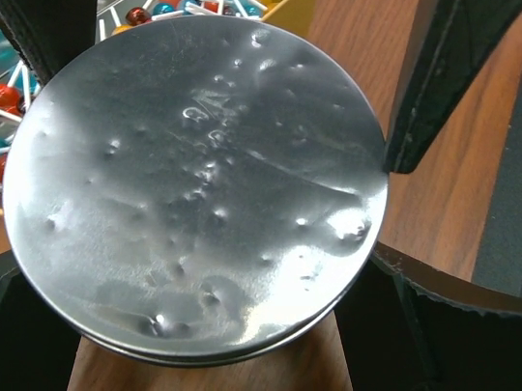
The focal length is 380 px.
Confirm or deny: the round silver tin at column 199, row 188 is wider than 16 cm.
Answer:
no
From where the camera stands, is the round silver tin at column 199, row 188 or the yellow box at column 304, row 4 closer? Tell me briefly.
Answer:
The round silver tin is in front.
